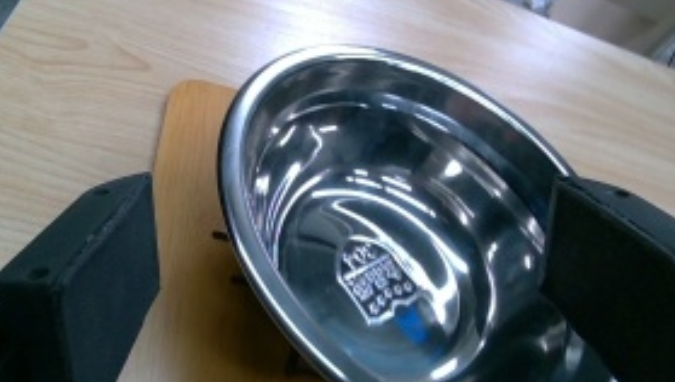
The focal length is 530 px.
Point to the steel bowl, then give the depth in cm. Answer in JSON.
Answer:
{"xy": [410, 259], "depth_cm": 19.8}

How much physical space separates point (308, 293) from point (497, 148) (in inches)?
3.69

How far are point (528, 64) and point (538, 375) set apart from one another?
10.04 inches

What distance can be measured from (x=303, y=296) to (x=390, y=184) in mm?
61

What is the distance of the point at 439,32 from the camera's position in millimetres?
333

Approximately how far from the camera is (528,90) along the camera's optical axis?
334 millimetres

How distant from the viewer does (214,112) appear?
20.6 cm

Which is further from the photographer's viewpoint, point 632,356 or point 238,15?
point 238,15

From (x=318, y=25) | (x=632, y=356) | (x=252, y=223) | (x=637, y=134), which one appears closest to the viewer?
(x=632, y=356)

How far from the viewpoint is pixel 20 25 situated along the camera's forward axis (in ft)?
0.646

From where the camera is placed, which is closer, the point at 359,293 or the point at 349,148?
the point at 359,293

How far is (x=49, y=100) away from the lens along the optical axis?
18.1 centimetres

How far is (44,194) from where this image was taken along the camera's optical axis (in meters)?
0.159

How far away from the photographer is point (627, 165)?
12.80 inches

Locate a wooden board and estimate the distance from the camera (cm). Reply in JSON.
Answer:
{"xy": [197, 368], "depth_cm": 14.4}

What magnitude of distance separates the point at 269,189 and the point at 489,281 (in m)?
0.087

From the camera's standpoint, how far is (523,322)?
0.178m

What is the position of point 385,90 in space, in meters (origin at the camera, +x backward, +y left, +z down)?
(-0.200, -0.018, -0.038)

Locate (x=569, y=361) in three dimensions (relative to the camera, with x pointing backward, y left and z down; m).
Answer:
(-0.153, -0.065, 0.048)
